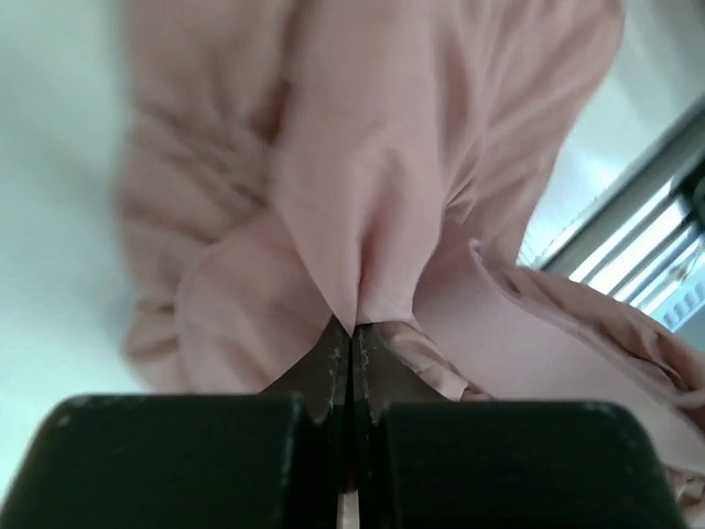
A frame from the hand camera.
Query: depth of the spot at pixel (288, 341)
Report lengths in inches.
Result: 8.6 in
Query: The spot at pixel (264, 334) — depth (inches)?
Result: 8.6 in
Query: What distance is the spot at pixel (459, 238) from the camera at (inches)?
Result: 9.2 in
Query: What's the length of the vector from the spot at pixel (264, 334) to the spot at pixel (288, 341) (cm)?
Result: 1.2 cm
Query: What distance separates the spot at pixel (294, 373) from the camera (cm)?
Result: 8.9 cm
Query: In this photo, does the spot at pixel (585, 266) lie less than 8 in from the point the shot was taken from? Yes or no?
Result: No
